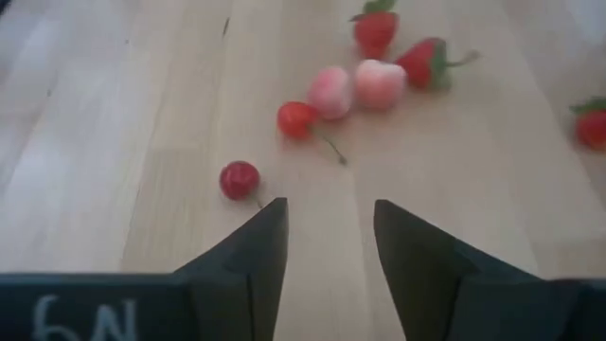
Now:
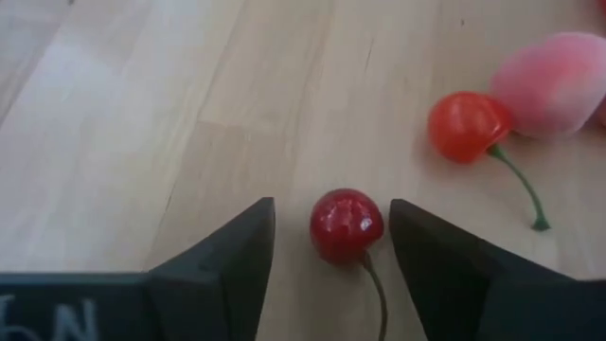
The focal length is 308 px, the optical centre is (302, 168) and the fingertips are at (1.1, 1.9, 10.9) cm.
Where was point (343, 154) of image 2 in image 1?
[237, 148]
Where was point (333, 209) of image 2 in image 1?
[230, 171]
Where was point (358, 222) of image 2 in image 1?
[244, 175]
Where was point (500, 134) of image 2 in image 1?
[312, 120]
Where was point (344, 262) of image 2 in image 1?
[239, 197]
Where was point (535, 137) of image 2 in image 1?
[330, 119]
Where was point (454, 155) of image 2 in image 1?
[293, 136]
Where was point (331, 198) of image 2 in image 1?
[229, 166]
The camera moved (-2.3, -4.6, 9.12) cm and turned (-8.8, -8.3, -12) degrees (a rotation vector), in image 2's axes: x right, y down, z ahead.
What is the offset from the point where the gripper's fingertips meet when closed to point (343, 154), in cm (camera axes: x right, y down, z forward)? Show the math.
Same point in image 1: (237, 148)
Lens distortion: small
With the camera's turn undone = (237, 148) rotated by (8.8, 8.3, 12) degrees = (292, 92)
Disparity in y = 92 − 154 = -62 px
Pixels from centre = 92 − 168 = -76 px
Depth = (focal length × move down − pixels from centre × move ahead) / disparity = (308 × (-4.6) − (-76) × 9.12) / (-62) = (-1416.8 − (-693.12)) / (-62) = -723.68 / (-62) = 11.7 cm
Right of the camera = (x − centre x) × depth / focal length = (343 − 302) × 11.7 / 308 = 1.6 cm
Down from the camera = (y − centre y) × depth / focal length = (154 − 168) × 11.7 / 308 = -0.5 cm
From the fingertips = (right, down, depth) − fingertips = (1.6, -0.5, 11.7) − (1.1, 1.9, 10.9) = (0.5, -2.4, 0.8) cm
Between the fingers? no
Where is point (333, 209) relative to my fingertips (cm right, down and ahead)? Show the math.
Same point in image 1: (230, 171)
Lens distortion: small
With the camera's turn undone = (230, 171) rotated by (8.8, 8.3, 12) degrees = (281, 114)
Disparity in y = 114 − 209 = -95 px
Pixels from centre = 114 − 168 = -54 px
Depth = (focal length × move down − pixels from centre × move ahead) / disparity = (308 × (-4.6) − (-54) × 9.12) / (-95) = (-1416.8 − (-492.48)) / (-95) = -924.32 / (-95) = 9.7 cm
Right of the camera = (x − centre x) × depth / focal length = (333 − 302) × 9.7 / 308 = 1.0 cm
Down from the camera = (y − centre y) × depth / focal length = (209 − 168) × 9.7 / 308 = 1.3 cm
From the fingertips = (right, down, depth) − fingertips = (1.0, 1.3, 9.7) − (1.1, 1.9, 10.9) = (-0.1, -0.6, -1.2) cm
Between the fingers? yes
